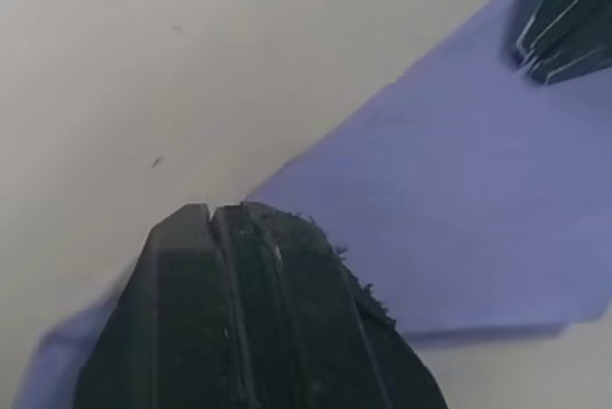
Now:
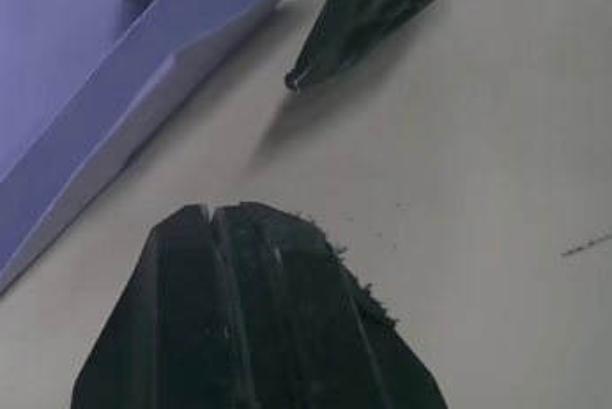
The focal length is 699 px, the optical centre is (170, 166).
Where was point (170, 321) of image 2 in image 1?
on the gripper
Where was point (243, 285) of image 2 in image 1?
on the gripper
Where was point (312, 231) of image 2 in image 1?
on the gripper
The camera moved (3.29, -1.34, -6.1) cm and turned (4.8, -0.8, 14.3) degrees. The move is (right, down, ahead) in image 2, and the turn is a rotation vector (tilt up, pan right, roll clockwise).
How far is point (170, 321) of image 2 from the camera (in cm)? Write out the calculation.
Same point in image 1: it moves with the camera, so can't triangulate
Depth ~ 6.4 cm
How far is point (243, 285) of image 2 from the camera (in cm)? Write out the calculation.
Same point in image 1: it moves with the camera, so can't triangulate
Depth ~ 6.8 cm
